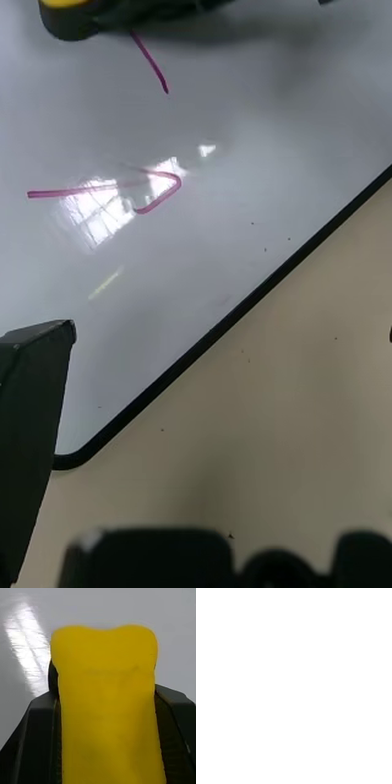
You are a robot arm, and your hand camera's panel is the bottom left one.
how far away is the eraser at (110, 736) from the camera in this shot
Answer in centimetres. 8.2 cm
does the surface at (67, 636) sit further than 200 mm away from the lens No
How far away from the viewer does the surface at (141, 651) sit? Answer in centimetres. 9.6 cm
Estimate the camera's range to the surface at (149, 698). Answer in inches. 3.5 in
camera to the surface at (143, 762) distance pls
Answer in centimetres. 8.0 cm
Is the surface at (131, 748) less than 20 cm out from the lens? Yes
